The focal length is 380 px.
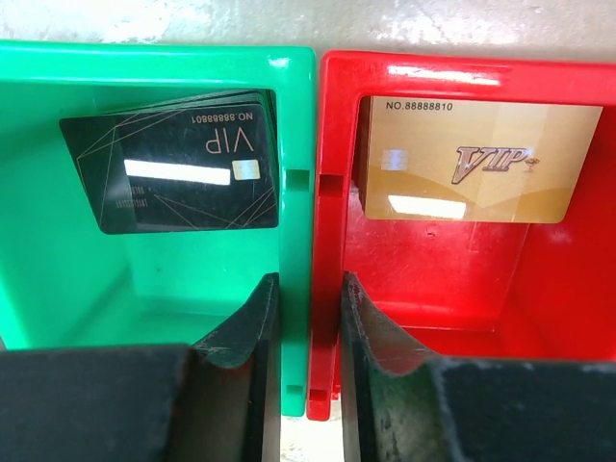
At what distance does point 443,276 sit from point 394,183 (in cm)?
8.0

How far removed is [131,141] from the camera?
147 mm

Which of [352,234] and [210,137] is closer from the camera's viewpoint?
[210,137]

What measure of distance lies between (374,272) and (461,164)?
0.084m

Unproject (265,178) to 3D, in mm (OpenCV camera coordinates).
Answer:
(-20, -23, 150)

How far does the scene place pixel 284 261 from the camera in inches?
4.58

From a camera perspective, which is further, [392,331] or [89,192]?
[89,192]

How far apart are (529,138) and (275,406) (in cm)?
12.3

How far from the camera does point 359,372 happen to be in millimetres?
80

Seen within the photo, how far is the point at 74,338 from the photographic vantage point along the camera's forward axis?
0.591ft

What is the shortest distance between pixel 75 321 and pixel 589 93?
0.218 meters

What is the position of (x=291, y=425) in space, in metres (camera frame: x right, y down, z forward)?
(-0.019, 0.144, 0.287)

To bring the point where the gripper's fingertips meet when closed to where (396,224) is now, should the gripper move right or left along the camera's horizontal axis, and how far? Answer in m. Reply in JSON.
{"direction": "right", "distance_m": 0.042}

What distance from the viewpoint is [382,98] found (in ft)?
0.418

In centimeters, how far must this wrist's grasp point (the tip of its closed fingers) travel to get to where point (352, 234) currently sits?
5.1

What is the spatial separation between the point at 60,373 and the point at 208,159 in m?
0.125

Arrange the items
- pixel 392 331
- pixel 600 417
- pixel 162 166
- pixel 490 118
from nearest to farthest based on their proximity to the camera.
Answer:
pixel 600 417
pixel 392 331
pixel 490 118
pixel 162 166

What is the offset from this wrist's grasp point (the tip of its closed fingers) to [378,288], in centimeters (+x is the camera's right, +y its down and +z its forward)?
(3.7, 1.1, 6.2)

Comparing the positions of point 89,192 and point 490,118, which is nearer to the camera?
point 490,118

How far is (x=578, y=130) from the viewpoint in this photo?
13.1cm

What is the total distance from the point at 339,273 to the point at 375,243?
0.251ft

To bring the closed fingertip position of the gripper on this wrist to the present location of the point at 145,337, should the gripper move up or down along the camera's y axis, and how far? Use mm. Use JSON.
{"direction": "down", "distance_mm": 39}

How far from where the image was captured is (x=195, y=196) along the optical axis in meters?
0.156

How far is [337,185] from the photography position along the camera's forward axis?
0.111 meters

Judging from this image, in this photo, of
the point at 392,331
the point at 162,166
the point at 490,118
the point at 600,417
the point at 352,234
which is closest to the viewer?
the point at 600,417

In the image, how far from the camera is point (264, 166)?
5.83 inches

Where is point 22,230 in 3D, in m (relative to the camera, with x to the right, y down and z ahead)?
(-0.115, -0.002, 0.146)
